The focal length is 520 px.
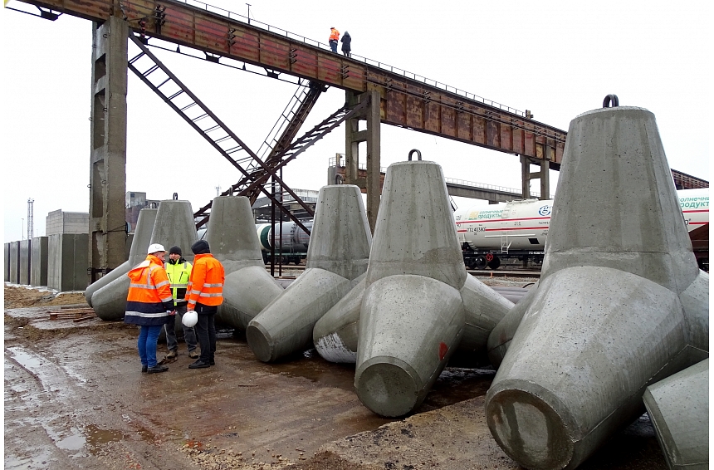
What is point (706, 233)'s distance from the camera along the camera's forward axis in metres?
15.9

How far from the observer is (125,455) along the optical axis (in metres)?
4.00

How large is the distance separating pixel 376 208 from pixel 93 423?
14.1 metres

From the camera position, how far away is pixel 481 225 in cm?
2467

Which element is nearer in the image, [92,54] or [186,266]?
[186,266]

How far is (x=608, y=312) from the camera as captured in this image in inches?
152

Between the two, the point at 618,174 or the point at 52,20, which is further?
the point at 52,20

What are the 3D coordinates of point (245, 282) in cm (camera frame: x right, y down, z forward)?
(-190, 81, 891)

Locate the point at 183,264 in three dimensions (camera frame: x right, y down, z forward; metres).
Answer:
(-2.53, 0.43, 7.62)

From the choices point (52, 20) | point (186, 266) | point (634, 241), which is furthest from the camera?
point (52, 20)

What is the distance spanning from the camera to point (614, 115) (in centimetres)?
464

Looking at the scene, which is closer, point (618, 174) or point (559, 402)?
point (559, 402)

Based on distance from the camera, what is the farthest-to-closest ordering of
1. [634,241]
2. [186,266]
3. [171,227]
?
[171,227], [186,266], [634,241]

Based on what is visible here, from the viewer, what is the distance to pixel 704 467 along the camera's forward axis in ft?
9.62

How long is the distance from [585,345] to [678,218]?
1854 millimetres

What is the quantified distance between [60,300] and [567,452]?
1485cm

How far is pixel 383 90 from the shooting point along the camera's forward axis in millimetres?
18734

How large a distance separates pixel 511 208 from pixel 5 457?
877 inches

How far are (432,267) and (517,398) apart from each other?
2.59 meters

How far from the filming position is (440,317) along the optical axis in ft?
17.5

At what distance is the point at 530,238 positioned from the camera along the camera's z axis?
22609 millimetres

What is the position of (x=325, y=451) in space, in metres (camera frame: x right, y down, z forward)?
(-0.23, 1.58, 3.83)

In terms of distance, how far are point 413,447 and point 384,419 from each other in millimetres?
968
